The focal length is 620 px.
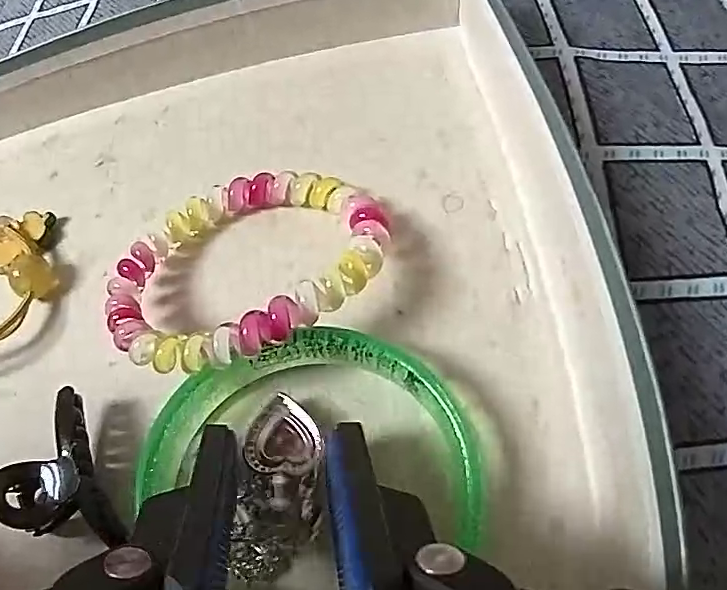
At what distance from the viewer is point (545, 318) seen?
0.472 ft

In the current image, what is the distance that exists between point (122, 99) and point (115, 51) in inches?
0.82

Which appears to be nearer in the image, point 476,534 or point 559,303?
point 476,534

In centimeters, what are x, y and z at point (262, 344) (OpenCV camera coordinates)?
(-2.1, 1.0, 12.7)

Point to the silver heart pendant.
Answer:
[284,444]

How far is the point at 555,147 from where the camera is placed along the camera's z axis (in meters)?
0.131

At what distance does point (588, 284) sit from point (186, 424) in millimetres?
93

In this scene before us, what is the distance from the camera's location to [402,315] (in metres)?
0.150

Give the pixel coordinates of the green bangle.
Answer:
[377, 361]

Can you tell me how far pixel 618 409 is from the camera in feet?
0.370

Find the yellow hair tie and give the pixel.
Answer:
(4, 279)

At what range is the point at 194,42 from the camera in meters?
0.187

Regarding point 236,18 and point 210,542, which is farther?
point 236,18

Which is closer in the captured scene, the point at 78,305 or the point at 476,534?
the point at 476,534

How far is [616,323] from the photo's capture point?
4.39 inches

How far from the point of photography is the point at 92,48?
0.596 feet

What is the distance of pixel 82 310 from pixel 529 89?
134 mm

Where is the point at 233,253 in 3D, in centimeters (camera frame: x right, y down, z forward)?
(-3.5, -1.1, 16.4)

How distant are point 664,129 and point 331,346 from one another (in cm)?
12.0

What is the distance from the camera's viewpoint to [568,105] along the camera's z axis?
0.175 meters
